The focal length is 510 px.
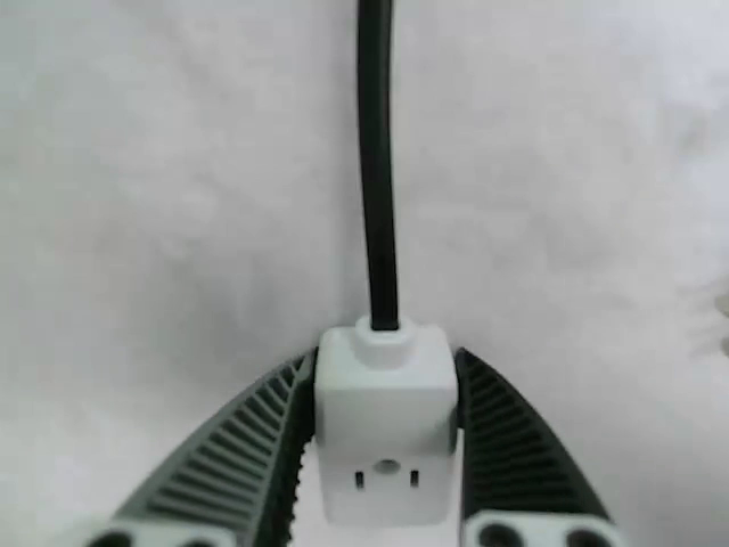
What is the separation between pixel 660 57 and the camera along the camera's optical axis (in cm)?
9.3

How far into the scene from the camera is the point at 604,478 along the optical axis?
14.6 centimetres

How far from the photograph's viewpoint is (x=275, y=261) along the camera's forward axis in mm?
114

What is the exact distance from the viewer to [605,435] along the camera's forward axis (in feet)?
0.455

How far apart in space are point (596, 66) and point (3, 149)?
0.377 ft

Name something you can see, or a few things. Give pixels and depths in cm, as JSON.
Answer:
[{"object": "white outlet socket", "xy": [386, 445], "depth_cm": 11.2}]

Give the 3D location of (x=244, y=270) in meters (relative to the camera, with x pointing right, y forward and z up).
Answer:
(-0.027, 0.115, 0.001)

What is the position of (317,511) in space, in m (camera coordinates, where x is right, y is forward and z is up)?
(-0.014, 0.155, -0.071)

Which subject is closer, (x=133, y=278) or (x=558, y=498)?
(x=558, y=498)

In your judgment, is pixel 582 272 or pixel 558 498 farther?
pixel 582 272

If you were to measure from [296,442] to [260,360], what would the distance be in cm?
3.2

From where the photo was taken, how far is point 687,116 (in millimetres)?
98

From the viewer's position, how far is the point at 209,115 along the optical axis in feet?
0.324

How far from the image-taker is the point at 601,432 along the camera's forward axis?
0.138 meters

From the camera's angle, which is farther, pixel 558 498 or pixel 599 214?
pixel 599 214

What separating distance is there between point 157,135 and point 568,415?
11.8 centimetres

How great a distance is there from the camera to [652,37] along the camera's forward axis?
0.092 meters
